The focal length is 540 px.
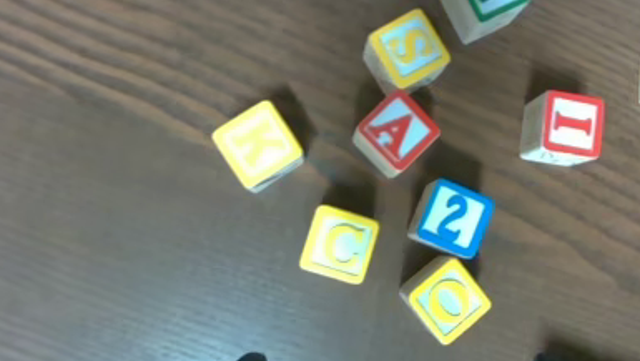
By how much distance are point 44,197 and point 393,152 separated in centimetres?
16.8

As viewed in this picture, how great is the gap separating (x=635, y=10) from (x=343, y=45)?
0.169 m

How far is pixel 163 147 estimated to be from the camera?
0.279m

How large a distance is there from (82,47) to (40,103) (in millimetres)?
34

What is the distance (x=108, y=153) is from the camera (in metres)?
0.279

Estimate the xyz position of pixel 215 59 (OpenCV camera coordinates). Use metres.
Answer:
(-0.052, -0.061, 0.284)

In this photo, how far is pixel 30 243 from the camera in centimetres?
27.4

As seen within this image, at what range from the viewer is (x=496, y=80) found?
0.930ft

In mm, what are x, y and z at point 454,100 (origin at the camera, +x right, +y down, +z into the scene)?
(72, -43, 282)

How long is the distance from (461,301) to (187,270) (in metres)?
0.133

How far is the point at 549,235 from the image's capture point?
276mm

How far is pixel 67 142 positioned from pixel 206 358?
0.125 metres

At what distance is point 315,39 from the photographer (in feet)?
0.936

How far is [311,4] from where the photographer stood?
0.287 meters

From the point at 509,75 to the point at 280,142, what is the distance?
13.1 cm

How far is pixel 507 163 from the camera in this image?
0.279 metres

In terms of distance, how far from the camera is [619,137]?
0.281 metres

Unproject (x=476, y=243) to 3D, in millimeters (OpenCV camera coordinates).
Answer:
(73, 30, 245)
